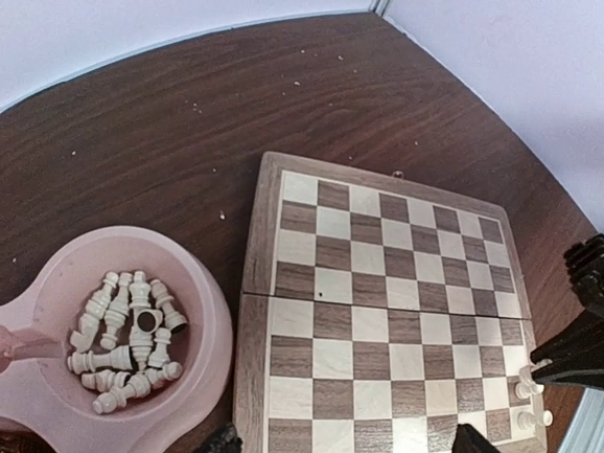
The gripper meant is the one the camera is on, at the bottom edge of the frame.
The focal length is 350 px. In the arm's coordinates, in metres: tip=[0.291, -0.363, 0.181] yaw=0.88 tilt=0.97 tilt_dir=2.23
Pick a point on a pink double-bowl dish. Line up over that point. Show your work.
Pink double-bowl dish: at (110, 452)
Spot straight below the gripper: (278, 439)
Offset right in the picture ≈ -0.104 m
Offset up in the picture ≈ -0.023 m
Picture right, in the arm's axes = (cos(yaw), sin(yaw)) = (cos(0.88), sin(0.88)) = (0.637, 0.771)
Picture up, in the arm's axes = (-sin(yaw), cos(yaw)) = (-0.771, 0.637)
Move = offset right × picture right + offset up × picture up = -0.104 × (0.637, 0.771) + (-0.023) × (-0.771, 0.637) = (-0.049, -0.095) m
New position = tip + move = (0.291, -0.363) + (-0.049, -0.095) = (0.242, -0.458) m
Distance to move = √((-0.049)² + (-0.095)²) = 0.107 m
Already lined up (within 0.02 m)? 0.107 ≥ 0.02, so no
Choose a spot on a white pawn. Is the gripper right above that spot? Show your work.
White pawn: at (82, 339)
Spot straight below the gripper: (278, 439)
Offset right in the picture ≈ -0.148 m
Offset up in the picture ≈ 0.047 m
Picture right, in the arm's axes = (cos(yaw), sin(yaw)) = (cos(0.88), sin(0.88)) = (0.637, 0.771)
Picture up, in the arm's axes = (-sin(yaw), cos(yaw)) = (-0.771, 0.637)
Move = offset right × picture right + offset up × picture up = -0.148 × (0.637, 0.771) + 0.047 × (-0.771, 0.637) = (-0.131, -0.084) m
New position = tip + move = (0.291, -0.363) + (-0.131, -0.084) = (0.160, -0.447) m
Distance to move = √((-0.131)² + (-0.084)²) = 0.156 m
Lined up (within 0.02 m)? 0.156 ≥ 0.02, so no
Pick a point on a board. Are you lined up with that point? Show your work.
Board: at (387, 335)
Spot straight below the gripper: (278, 439)
Offset right in the picture ≈ 0.080 m
Offset up in the picture ≈ 0.084 m
Picture right, in the arm's axes = (cos(yaw), sin(yaw)) = (cos(0.88), sin(0.88)) = (0.637, 0.771)
Picture up, in the arm's axes = (-sin(yaw), cos(yaw)) = (-0.771, 0.637)
Move = offset right × picture right + offset up × picture up = 0.080 × (0.637, 0.771) + 0.084 × (-0.771, 0.637) = (-0.014, 0.115) m
New position = tip + move = (0.291, -0.363) + (-0.014, 0.115) = (0.277, -0.248) m
Distance to move = √((-0.014)² + 0.115²) = 0.116 m
Lined up (within 0.02 m)? 0.116 ≥ 0.02, so no
